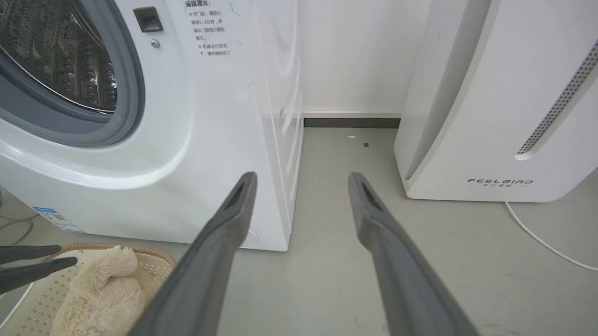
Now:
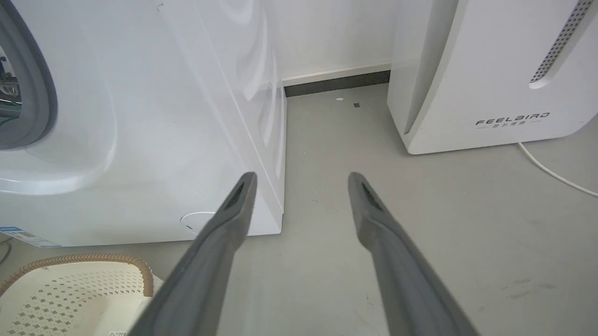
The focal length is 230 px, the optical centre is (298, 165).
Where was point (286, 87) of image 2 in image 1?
[305, 119]
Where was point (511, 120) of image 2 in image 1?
[499, 182]
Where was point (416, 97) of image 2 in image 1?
[419, 151]
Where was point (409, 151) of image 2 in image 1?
[408, 195]
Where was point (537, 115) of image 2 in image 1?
[522, 182]
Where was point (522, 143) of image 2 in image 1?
[508, 203]
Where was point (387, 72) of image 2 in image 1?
[397, 119]
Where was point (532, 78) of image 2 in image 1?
[519, 151]
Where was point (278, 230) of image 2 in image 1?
[285, 248]
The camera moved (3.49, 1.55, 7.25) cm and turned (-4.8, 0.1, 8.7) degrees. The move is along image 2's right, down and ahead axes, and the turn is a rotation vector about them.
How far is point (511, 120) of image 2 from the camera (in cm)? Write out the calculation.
Match in image 1: (499, 182)
Lens distortion: too large to triangulate
Depth by eye ≈ 45.6 cm
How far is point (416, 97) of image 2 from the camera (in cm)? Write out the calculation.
Match in image 1: (419, 151)
Lens distortion: small
Without the rotation = (419, 151) rotated by (4.8, -0.1, -8.7) degrees = (415, 113)
Disparity in y = 113 − 97 = 16 px
Pixels from centre = 113 − 165 = -52 px
Depth = (focal length × move down − pixels from centre × move ahead) / disparity = (230 × 1.55 − (-52) × 7.25) / 16 = (356.5 − (-377)) / 16 = 733.5 / 16 = 45.8 cm
